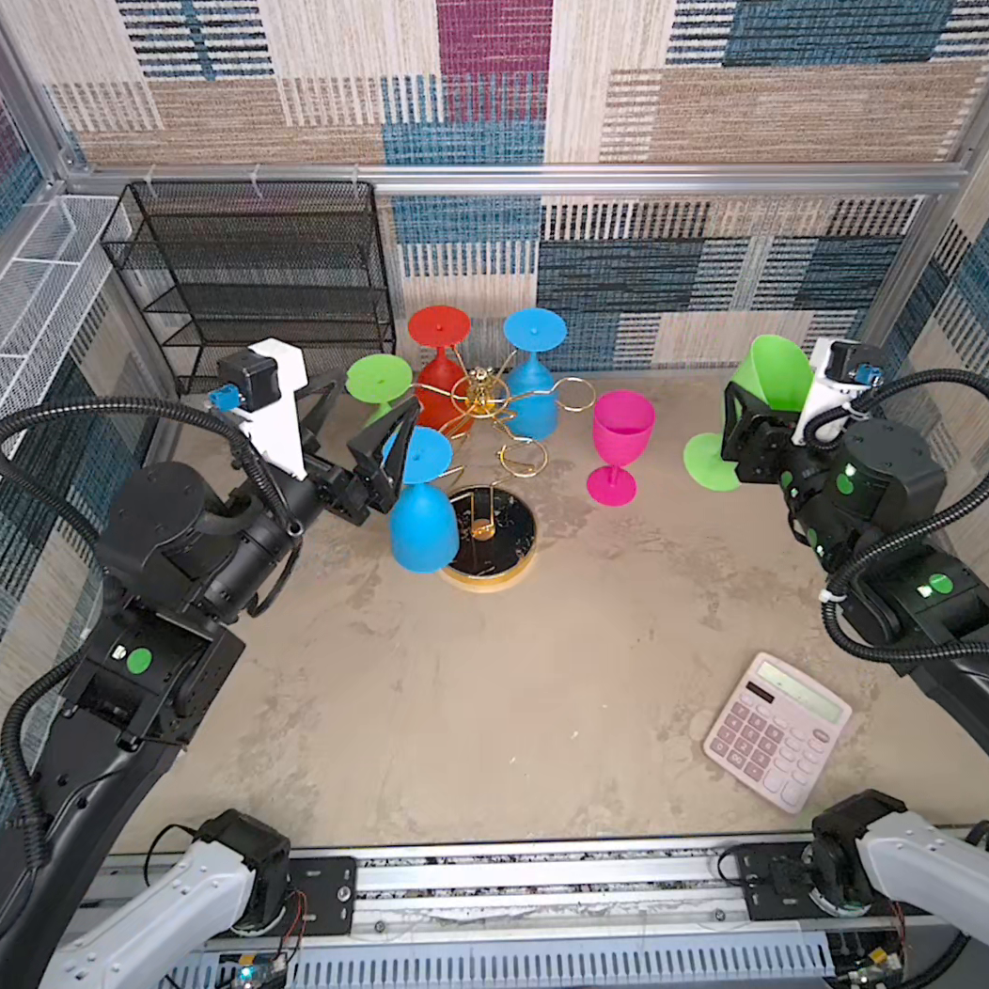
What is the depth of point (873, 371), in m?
0.550
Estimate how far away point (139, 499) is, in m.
0.416
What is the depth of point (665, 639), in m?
0.932
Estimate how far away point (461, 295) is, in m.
1.143
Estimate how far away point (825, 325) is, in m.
1.205
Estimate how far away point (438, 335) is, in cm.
85.7
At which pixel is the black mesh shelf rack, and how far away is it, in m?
(208, 269), 1.090 m
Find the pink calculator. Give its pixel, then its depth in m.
(775, 710), 0.853 m
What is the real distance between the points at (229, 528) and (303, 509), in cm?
7.0
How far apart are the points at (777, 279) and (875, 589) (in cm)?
73.8
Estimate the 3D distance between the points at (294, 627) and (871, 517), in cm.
70.8
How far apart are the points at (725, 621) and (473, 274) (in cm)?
62.7
